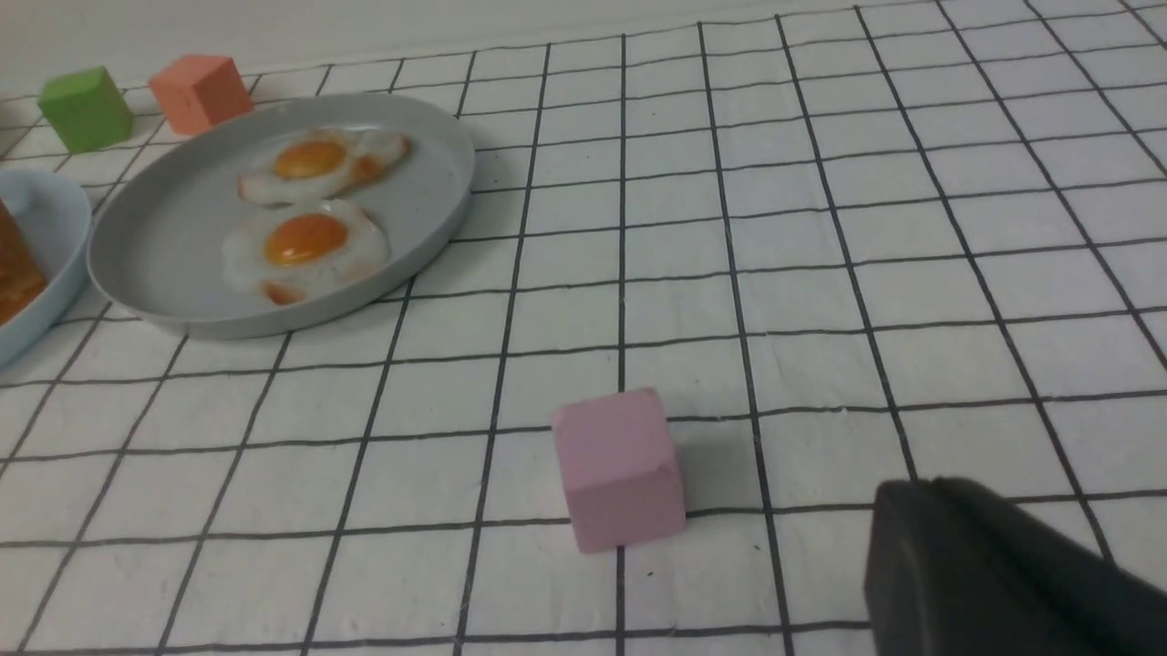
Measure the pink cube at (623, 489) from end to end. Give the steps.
Actual size ≈ 4.8 cm
Endpoints: (603, 396), (635, 544)
Size in pixels = √((635 − 603)² + (544 − 396)²) = 151 px
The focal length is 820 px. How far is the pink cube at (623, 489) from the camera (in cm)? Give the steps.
Distance = focal length × actual size / size in pixels = 820 × 4.8 / 151 = 26.1 cm
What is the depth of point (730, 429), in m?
0.29
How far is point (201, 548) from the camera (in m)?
0.28
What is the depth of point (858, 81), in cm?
44.8
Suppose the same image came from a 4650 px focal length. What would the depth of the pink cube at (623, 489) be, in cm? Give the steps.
Distance = focal length × actual size / size in pixels = 4650 × 4.8 / 151 = 147.8 cm
